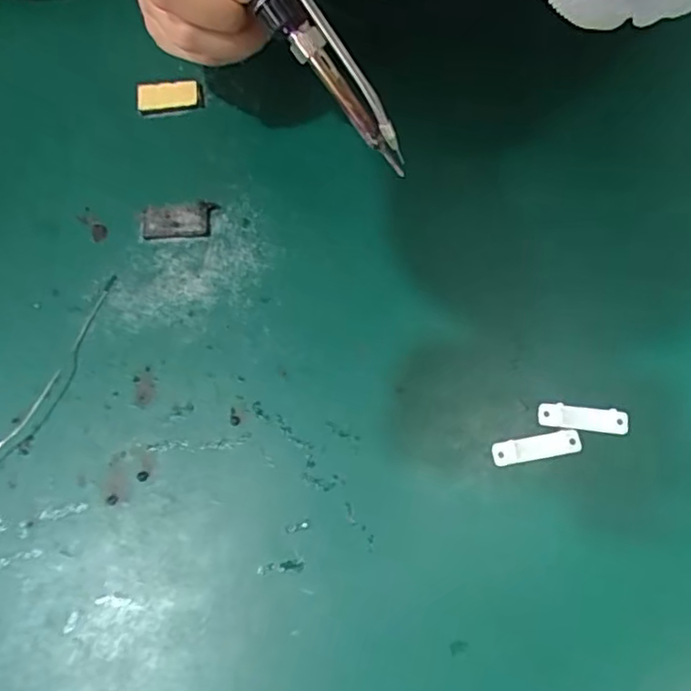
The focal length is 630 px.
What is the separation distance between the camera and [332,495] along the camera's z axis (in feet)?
0.859

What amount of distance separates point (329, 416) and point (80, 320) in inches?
4.83

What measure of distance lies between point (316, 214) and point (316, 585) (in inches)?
6.57

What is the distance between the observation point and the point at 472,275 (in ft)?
0.941

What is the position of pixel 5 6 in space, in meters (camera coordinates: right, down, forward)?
(-0.180, -0.180, 0.332)

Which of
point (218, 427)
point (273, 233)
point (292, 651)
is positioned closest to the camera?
point (292, 651)

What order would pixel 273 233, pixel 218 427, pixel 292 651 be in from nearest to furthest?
pixel 292 651 < pixel 218 427 < pixel 273 233

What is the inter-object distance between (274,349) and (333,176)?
92mm

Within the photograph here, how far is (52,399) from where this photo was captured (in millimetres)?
275

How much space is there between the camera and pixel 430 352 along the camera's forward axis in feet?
0.908

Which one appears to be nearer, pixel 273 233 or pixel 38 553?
pixel 38 553

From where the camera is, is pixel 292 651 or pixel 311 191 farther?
pixel 311 191

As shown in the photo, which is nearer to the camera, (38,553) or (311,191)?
(38,553)

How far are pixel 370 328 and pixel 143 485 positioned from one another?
0.118 metres

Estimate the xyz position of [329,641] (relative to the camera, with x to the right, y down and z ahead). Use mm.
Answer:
(-6, 116, 247)

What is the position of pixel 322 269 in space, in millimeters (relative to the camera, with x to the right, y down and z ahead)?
(-11, -35, 292)

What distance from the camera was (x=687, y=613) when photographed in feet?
0.819

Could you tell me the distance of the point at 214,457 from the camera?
0.877ft

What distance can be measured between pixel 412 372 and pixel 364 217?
0.258 ft

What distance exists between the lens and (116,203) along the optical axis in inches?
12.01

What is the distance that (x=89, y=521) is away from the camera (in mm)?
262

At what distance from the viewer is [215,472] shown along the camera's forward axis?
0.266 m

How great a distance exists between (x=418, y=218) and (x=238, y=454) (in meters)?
0.135
